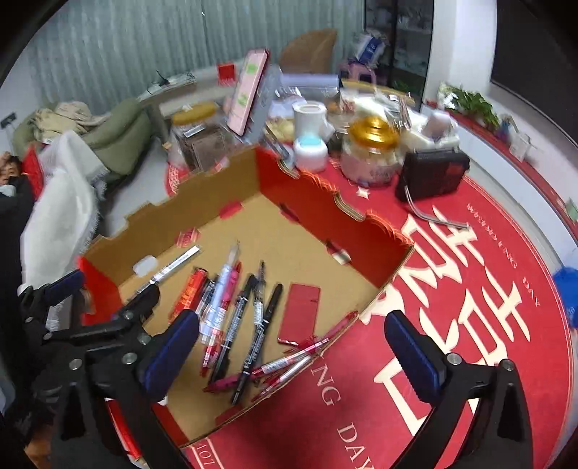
Query: Compute the depth of the point at column 288, row 109 in camera coordinates.
Result: 41.9 centimeters
Query: Compute the depth of the red tabletop near column 470, row 289 in camera coordinates.
Result: 23.4 centimeters
Query: Compute the depth of the point at column 305, row 353 in camera coordinates.
Result: 19.0 centimeters
Query: Compute the depth of the point at column 251, row 248 in camera coordinates.
Result: 28.9 centimeters
